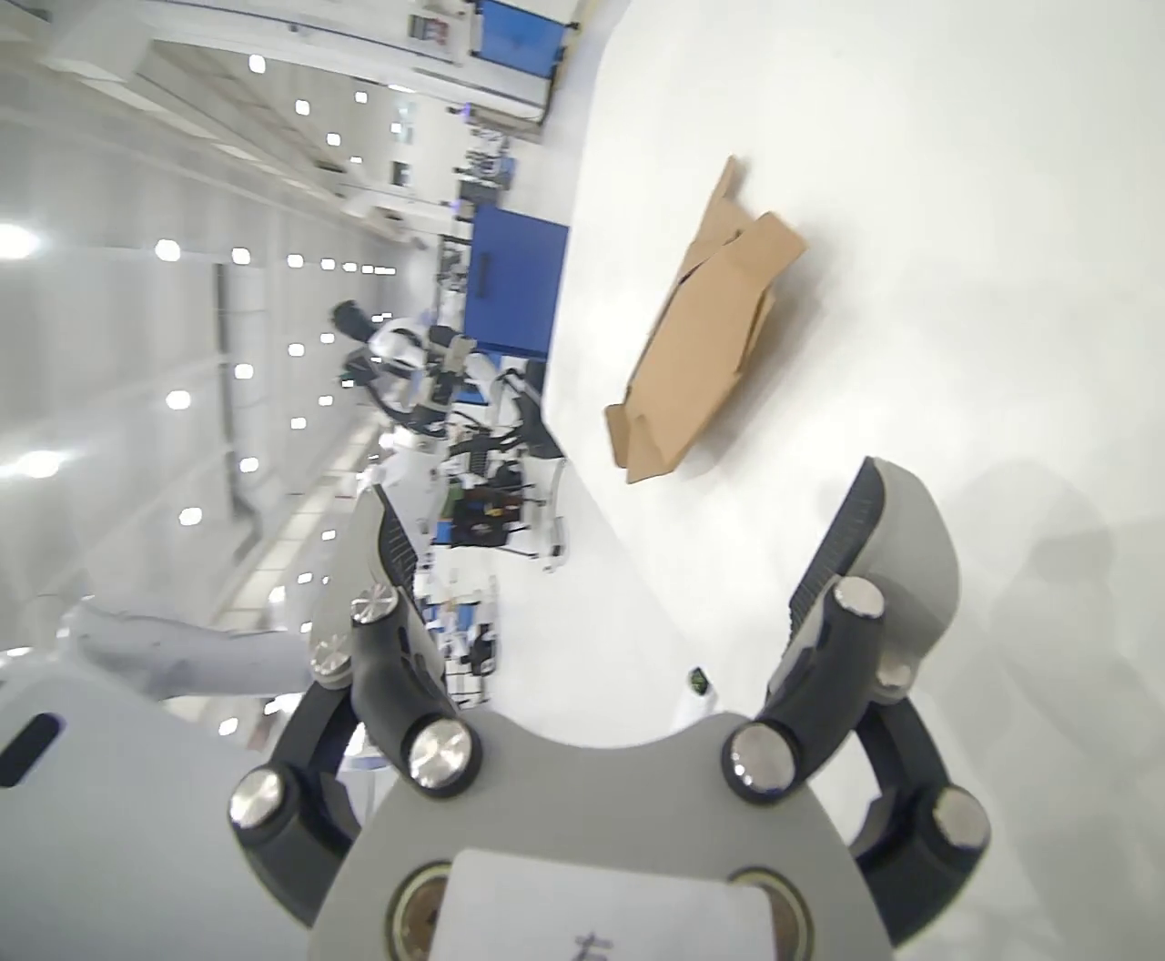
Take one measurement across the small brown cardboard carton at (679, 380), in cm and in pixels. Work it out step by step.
Physical span ≈ 16.3 cm
Opposite edges: (630, 482), (760, 216)
Span in pixels = sqrt((760 - 630)^2 + (482 - 216)^2) = 296 px
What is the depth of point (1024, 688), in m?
0.116
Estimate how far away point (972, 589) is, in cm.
13.2
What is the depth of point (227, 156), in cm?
458.2
